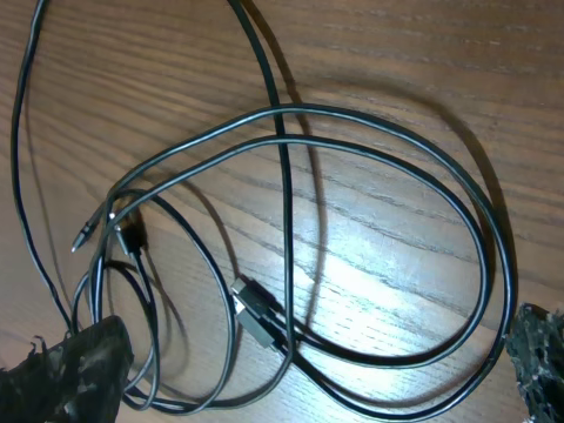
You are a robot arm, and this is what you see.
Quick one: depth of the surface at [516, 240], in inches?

6.4 inches or so.

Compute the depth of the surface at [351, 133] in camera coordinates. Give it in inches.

Looks like 7.3 inches.

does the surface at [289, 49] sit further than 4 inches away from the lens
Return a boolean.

True

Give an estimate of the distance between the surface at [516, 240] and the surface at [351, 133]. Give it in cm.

That's roughly 9.0 centimeters.

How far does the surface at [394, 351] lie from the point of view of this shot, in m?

The camera is 0.206 meters from the surface at [394, 351].

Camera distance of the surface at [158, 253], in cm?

The depth is 27.1 centimeters.

